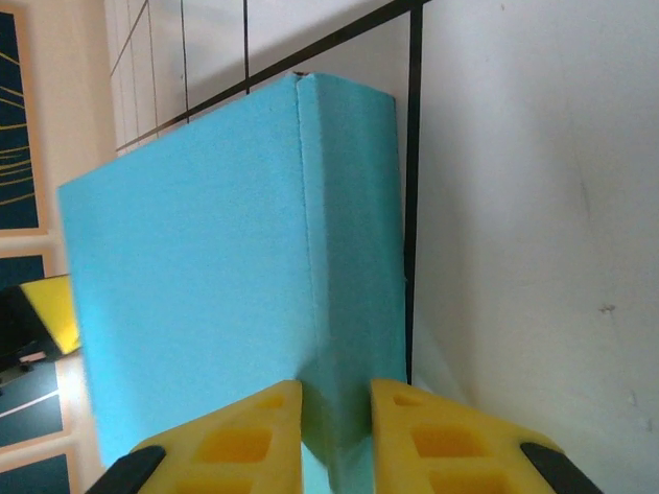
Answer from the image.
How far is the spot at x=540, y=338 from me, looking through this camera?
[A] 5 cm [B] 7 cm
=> [B]
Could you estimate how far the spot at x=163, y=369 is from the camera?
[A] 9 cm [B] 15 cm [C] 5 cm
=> [B]
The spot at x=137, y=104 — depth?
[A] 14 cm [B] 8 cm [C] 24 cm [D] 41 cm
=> [D]
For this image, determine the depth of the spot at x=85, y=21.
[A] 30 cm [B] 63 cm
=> [B]
